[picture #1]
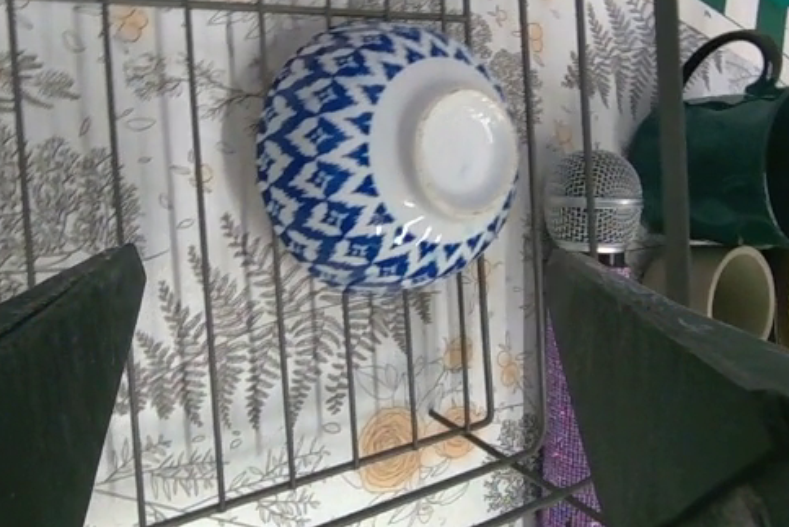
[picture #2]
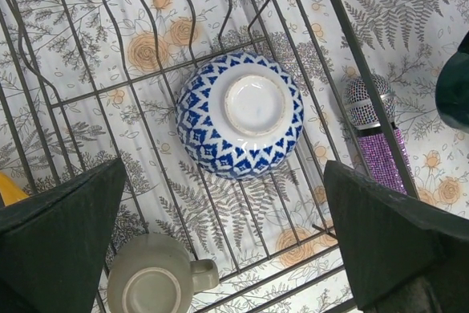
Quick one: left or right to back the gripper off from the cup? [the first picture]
left
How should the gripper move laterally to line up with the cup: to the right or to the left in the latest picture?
left
